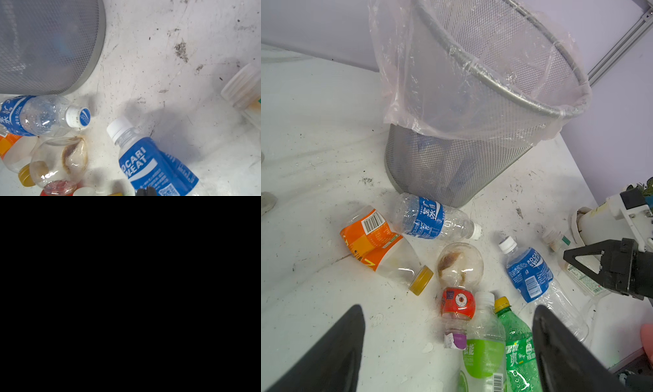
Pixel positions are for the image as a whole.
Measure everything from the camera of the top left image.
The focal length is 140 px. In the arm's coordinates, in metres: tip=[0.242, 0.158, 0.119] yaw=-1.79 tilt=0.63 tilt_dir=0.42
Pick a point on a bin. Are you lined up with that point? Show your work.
Bin: at (22, 43)
Where the gripper would land, going straight down: (162, 170)
Offset right in the image ≈ -0.131 m
Offset up in the image ≈ 0.120 m
Image right, in the arm's axes = (cos(yaw), sin(yaw)) = (cos(-1.79), sin(-1.79)) = (-0.217, -0.976)
Image up, in the arm's axes = (-sin(yaw), cos(yaw)) = (0.976, -0.217)
Move = offset right × image right + offset up × image up = -0.131 × (-0.217, -0.976) + 0.120 × (0.976, -0.217) = (0.146, 0.102) m
Target = tip + move = (0.242, 0.158) + (0.146, 0.102) = (0.388, 0.260) m
Distance to move = √(0.146² + 0.102²) = 0.178 m
Lined up (within 0.02 m)? 0.178 ≥ 0.02, so no
